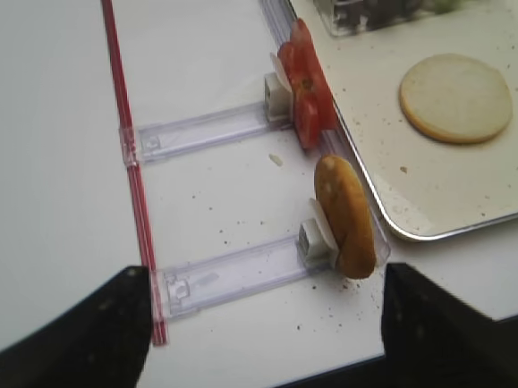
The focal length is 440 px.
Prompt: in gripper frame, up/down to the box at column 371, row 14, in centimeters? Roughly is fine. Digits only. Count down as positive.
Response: -8

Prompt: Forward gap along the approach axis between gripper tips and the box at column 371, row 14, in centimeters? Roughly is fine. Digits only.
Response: 37

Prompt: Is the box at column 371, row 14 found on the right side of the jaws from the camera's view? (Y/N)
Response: Y

